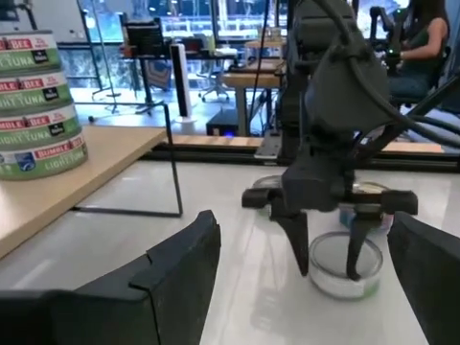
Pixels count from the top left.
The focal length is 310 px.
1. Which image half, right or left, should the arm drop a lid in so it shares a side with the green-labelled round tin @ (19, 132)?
left
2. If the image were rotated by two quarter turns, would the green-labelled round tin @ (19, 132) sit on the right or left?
right
